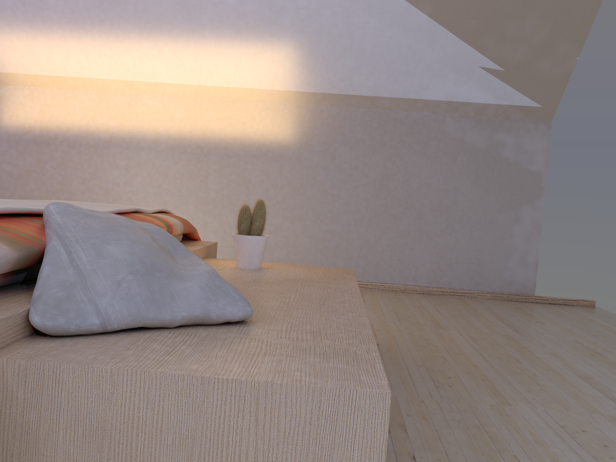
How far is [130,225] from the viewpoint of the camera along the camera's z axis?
4.20ft

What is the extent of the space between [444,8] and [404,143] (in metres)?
0.89

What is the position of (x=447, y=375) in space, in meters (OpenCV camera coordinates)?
(0.50, 0.52, 1.91)

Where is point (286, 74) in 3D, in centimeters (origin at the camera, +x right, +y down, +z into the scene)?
(-14, -103, 350)

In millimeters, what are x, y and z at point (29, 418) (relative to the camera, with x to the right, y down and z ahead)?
(-440, 297, 843)

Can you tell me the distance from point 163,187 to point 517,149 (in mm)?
2441

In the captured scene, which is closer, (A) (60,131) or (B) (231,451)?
(B) (231,451)

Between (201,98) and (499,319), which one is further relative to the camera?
(201,98)

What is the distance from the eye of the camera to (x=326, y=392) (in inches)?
32.2

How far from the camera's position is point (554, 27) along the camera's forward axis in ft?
10.3

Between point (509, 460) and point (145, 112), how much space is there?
3.22 metres

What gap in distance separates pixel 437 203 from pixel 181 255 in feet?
8.60

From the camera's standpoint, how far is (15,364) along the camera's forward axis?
2.75 ft

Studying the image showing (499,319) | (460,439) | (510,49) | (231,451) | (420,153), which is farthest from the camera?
(420,153)

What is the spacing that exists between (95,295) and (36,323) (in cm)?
12

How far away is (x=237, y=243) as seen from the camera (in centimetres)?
206

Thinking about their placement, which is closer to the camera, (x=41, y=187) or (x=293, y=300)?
(x=293, y=300)

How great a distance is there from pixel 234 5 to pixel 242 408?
9.49ft

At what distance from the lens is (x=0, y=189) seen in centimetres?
379

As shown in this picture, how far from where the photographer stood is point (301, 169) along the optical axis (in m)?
3.68

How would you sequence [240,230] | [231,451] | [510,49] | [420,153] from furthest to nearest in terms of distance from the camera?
[420,153], [510,49], [240,230], [231,451]

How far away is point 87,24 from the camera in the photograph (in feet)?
11.0

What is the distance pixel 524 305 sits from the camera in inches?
138
